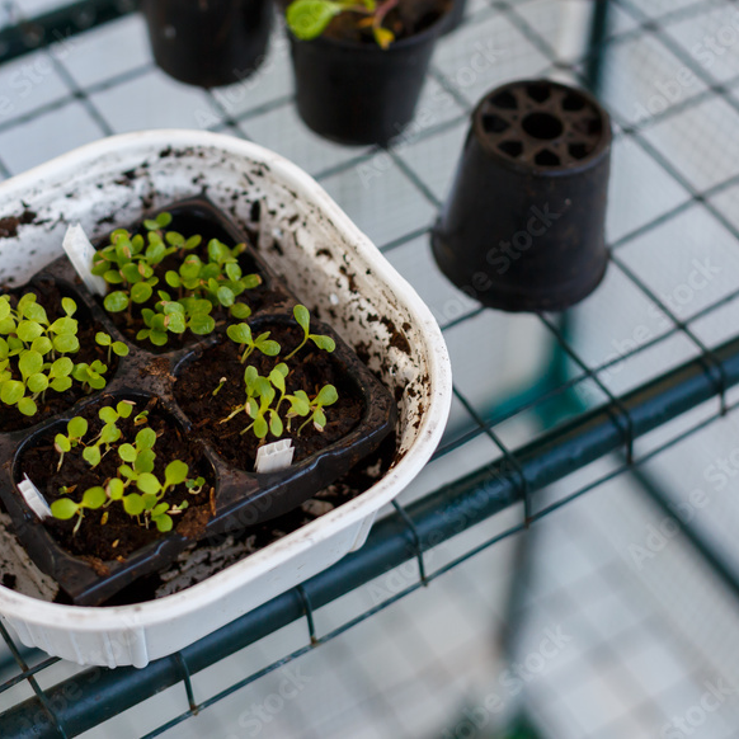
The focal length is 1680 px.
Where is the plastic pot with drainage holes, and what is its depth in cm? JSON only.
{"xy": [528, 198], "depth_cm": 60.5}
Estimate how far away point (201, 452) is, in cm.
54.0
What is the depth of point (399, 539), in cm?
56.7
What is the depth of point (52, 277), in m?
0.58
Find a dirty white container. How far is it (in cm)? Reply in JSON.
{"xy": [34, 241], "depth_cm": 59.6}
